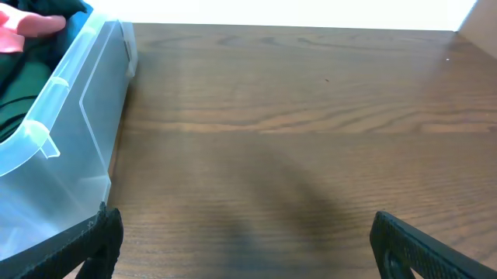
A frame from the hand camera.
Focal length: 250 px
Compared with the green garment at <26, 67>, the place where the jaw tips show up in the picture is lower.
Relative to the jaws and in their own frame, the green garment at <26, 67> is 19.3 cm to the left, 3.7 cm up and 15.1 cm forward.
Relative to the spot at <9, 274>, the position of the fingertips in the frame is higher.
